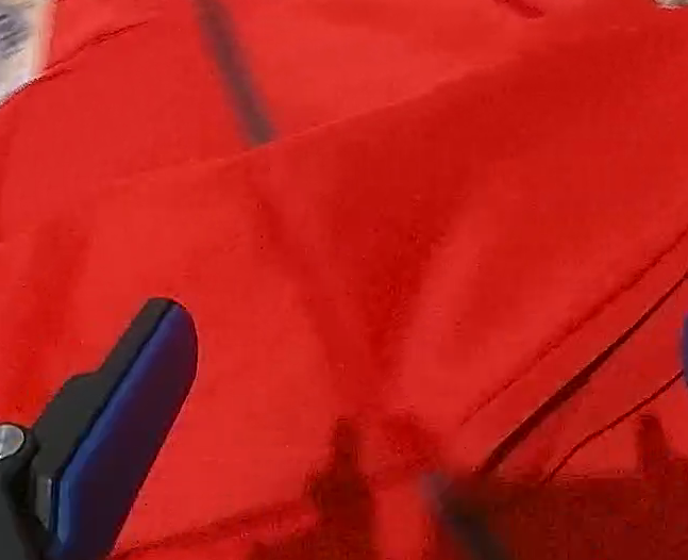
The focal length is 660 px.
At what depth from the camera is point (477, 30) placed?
0.291 metres

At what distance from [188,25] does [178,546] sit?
0.242m

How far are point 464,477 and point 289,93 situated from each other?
176 mm

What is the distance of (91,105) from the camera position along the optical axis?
30.0 cm

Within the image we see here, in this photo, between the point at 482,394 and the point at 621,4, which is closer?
the point at 482,394

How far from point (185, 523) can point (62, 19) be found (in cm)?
30.0

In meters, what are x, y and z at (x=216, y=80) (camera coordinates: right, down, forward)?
(-0.061, -0.089, 0.288)

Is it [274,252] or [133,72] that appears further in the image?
[133,72]

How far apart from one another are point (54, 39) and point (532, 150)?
286 mm

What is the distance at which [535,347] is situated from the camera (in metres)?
0.221

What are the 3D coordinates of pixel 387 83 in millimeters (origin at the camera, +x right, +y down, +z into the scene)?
(19, -87, 280)

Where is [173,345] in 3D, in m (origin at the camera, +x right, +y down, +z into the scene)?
(-0.030, 0.012, 0.111)

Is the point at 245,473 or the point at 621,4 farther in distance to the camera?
the point at 621,4

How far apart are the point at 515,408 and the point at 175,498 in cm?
12.0

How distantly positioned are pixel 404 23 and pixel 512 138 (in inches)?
3.36

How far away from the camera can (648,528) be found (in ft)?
0.605

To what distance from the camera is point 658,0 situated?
317mm

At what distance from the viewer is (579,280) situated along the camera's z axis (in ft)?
0.752

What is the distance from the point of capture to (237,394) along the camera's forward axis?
0.750ft

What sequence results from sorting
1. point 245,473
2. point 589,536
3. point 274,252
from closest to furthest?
point 589,536 < point 245,473 < point 274,252

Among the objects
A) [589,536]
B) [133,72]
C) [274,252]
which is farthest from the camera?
[133,72]

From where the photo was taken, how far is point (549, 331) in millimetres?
223

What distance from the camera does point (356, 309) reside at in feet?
0.775
